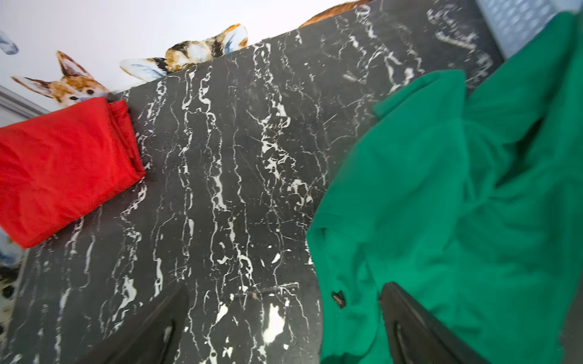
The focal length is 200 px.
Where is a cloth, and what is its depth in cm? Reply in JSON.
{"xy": [69, 156], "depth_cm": 35.7}
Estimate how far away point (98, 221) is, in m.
0.370
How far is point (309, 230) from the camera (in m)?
0.279
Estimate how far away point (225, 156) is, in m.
0.358
